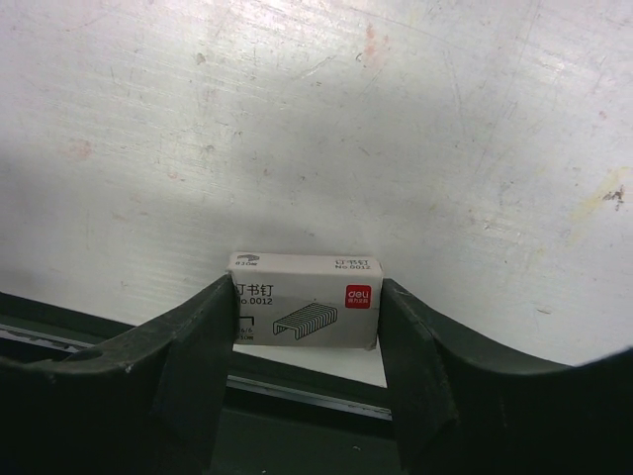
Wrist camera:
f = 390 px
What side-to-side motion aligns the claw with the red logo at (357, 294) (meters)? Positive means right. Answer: 0.018
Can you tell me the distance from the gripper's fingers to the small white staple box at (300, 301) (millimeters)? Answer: 16
